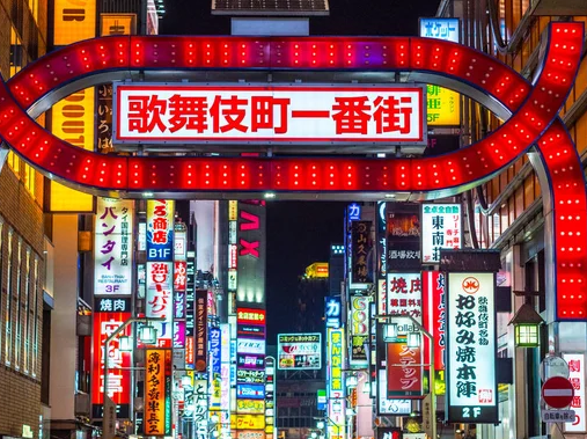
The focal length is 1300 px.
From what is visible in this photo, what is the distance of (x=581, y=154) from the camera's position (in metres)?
30.6

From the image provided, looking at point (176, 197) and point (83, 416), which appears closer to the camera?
point (176, 197)

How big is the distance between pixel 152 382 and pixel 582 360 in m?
38.7

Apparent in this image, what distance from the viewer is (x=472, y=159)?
1905 centimetres

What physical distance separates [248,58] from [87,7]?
24.8m

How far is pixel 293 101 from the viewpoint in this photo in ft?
64.2

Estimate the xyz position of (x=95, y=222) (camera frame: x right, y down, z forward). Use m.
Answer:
(-7.64, 0.13, 50.18)

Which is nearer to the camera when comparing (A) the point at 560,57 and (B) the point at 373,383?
(A) the point at 560,57

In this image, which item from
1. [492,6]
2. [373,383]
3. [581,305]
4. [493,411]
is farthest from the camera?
[373,383]

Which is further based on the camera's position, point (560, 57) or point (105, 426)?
point (105, 426)

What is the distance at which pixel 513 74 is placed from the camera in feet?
63.7

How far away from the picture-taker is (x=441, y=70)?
19.5 meters

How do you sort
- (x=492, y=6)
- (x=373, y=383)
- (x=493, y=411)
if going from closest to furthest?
(x=493, y=411)
(x=492, y=6)
(x=373, y=383)

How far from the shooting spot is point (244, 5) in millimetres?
20594

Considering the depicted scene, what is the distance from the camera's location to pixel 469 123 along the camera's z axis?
49815 mm

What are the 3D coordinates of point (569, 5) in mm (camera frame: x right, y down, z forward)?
(4914, -3820, 23266)

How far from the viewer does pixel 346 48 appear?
19642mm

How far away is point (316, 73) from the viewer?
19.7 meters

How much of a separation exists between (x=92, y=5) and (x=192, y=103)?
81.5 feet

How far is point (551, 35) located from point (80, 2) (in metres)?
26.8

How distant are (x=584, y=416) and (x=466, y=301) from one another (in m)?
18.7

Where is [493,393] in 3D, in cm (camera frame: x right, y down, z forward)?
(564, 489, 3683)

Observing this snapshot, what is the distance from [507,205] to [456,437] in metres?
19.9
